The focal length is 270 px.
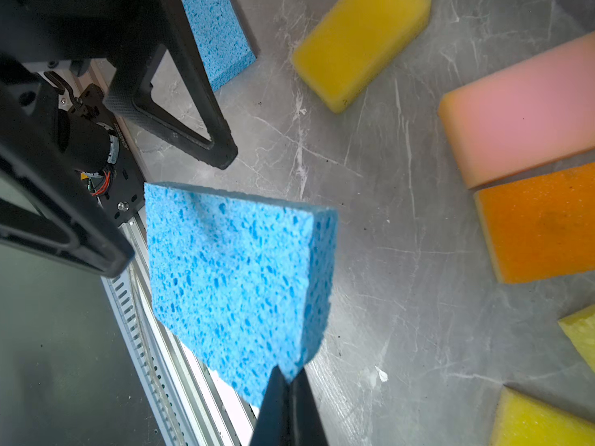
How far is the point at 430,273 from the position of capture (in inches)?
9.39

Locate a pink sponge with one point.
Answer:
(540, 110)

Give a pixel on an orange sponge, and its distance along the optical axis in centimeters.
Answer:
(590, 215), 19.1 centimeters

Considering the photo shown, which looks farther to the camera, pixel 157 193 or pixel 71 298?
pixel 71 298

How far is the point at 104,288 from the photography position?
0.358 meters

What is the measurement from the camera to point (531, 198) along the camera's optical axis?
202 millimetres

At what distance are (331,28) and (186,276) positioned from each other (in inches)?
9.88

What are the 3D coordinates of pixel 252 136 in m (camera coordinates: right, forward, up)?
(-0.051, 0.304, 0.090)

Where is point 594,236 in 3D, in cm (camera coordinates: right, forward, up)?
(19.9, 19.0, -0.9)

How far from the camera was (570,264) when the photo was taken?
0.193 meters

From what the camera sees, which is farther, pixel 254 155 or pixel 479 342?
pixel 254 155

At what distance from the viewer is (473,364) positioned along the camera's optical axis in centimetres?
22.4

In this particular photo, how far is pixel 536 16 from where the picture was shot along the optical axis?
0.228 metres

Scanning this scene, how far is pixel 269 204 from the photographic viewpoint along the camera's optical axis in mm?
83

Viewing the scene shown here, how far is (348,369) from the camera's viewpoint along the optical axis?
0.832 feet

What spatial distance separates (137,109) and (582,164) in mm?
308

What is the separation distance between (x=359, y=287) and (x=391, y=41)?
8.04 inches

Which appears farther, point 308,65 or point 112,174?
point 112,174

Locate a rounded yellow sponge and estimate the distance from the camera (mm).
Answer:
(363, 43), 245 mm

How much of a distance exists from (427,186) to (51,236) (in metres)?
0.252
